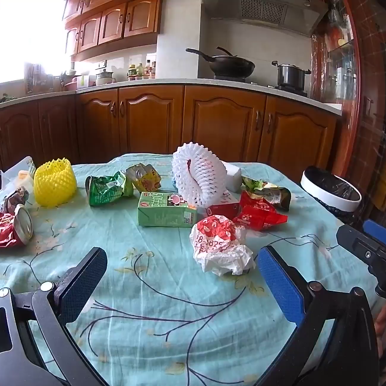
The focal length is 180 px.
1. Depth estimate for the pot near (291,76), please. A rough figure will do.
0.90 m
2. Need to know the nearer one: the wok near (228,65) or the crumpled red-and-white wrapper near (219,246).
the crumpled red-and-white wrapper
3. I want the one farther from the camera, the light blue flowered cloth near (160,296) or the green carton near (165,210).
the green carton
